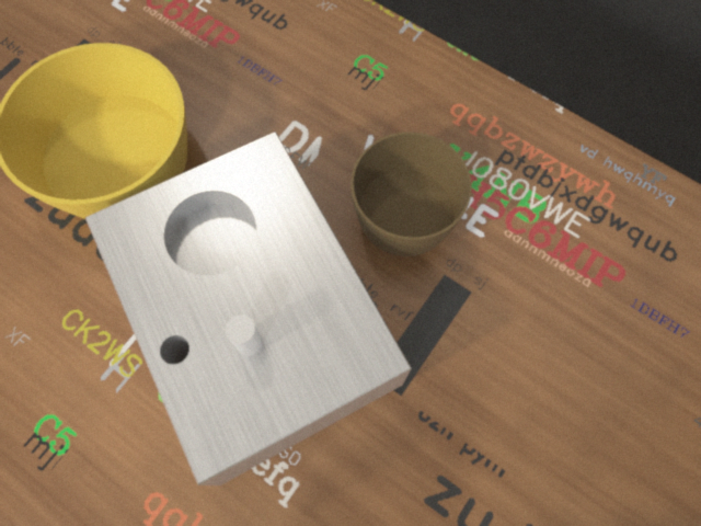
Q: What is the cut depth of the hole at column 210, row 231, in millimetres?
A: 13
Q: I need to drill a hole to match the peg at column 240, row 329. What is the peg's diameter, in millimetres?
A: 10
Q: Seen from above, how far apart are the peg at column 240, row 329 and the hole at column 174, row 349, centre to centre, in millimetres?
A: 29
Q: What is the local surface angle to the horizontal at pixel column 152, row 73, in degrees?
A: 80
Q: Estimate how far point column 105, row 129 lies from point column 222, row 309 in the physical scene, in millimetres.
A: 138
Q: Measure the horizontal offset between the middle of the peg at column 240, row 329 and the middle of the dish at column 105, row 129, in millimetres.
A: 135
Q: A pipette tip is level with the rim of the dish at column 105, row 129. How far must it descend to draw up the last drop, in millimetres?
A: 31
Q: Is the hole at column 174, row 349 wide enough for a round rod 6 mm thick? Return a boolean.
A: True
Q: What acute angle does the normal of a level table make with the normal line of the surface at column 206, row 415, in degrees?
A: 0
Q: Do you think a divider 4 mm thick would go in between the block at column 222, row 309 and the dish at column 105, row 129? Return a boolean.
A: True
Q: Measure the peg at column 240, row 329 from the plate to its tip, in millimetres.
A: 22
